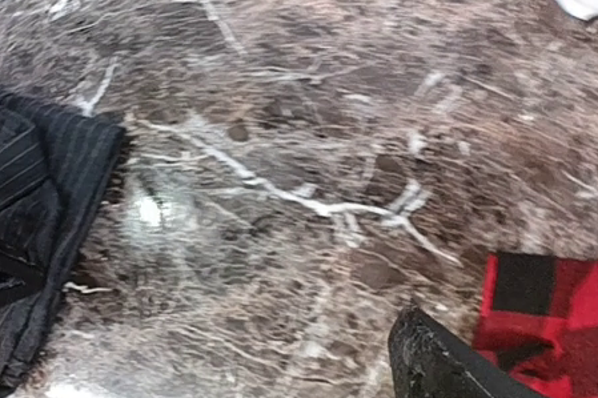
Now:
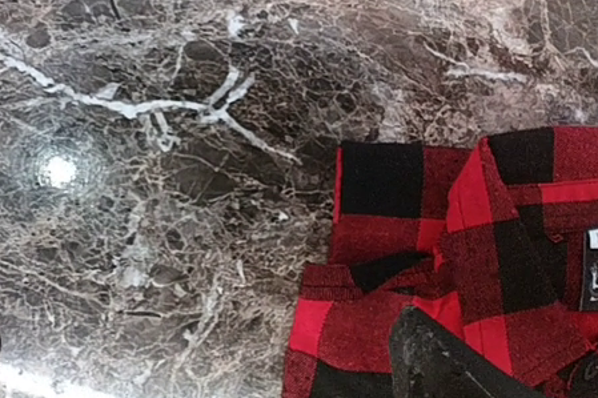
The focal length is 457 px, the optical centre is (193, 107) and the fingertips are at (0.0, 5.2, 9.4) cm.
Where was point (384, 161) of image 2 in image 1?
[526, 269]
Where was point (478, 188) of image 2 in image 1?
[596, 297]
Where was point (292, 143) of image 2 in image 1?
[455, 248]
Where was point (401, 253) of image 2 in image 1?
[530, 343]
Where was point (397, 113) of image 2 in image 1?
[537, 228]
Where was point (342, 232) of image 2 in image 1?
[490, 325]
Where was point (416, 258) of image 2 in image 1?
[541, 348]
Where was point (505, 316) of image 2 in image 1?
out of view
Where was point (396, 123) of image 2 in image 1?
[535, 236]
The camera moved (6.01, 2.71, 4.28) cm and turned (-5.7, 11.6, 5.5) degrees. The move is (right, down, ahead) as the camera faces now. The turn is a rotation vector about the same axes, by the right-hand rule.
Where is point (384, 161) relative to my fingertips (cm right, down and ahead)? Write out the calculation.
In image 1: (526, 269)
Lens distortion: too large to triangulate
Depth by eye ≈ 18.8 cm
Right of the camera ≈ 8.4 cm
Down from the camera ≈ 2.4 cm
From the fingertips = (right, down, depth) - fingertips = (8.4, 2.4, 18.8) - (0.0, 5.2, 9.4) = (8.4, -2.8, 9.4) cm
Would closing now pinch that exact spot? no
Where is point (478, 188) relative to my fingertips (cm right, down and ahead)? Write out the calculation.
In image 1: (596, 297)
Lens distortion: too large to triangulate
Depth by eye ≈ 15.8 cm
Right of the camera ≈ 11.6 cm
Down from the camera ≈ 3.3 cm
From the fingertips = (right, down, depth) - fingertips = (11.6, 3.3, 15.8) - (0.0, 5.2, 9.4) = (11.6, -1.9, 6.4) cm
Would closing now pinch that exact spot? no
